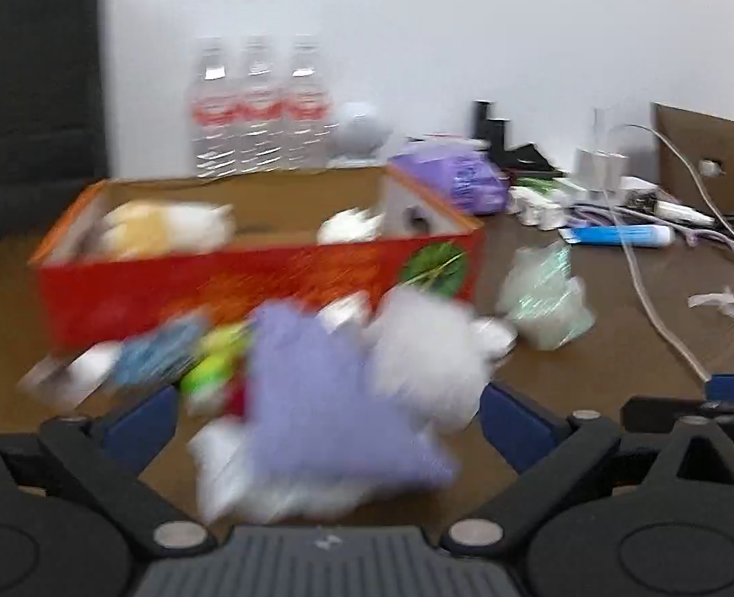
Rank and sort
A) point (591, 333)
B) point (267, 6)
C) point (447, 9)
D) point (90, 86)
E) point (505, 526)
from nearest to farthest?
point (505, 526) < point (591, 333) < point (90, 86) < point (267, 6) < point (447, 9)

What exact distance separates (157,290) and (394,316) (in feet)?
0.527

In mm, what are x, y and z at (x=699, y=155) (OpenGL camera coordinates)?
(686, 274, -839)

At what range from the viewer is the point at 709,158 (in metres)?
0.853

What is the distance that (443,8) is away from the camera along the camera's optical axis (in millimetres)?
688

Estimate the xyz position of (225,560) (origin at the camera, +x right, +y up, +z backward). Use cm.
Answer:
(-1.7, -3.3, -5.6)

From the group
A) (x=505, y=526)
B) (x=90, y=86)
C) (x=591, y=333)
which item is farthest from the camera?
(x=90, y=86)

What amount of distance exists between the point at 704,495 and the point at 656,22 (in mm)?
1134

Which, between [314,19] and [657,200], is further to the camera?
[657,200]

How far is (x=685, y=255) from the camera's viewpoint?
0.561m

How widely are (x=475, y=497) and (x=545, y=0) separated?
833 mm

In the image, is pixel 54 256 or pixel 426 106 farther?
pixel 426 106

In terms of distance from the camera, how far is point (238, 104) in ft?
1.987

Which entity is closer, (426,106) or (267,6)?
(267,6)

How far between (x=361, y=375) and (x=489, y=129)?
0.580 meters

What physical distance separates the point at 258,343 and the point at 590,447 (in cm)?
21.0

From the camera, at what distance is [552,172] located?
2.486 ft

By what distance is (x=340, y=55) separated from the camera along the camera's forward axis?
67.2 cm

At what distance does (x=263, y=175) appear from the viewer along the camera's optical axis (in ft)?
1.731

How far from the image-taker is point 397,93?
727mm

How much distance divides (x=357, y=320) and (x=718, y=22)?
1.246m

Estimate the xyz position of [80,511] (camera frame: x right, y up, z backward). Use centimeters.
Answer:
(-4.0, -3.1, -5.9)

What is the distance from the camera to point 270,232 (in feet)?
1.797
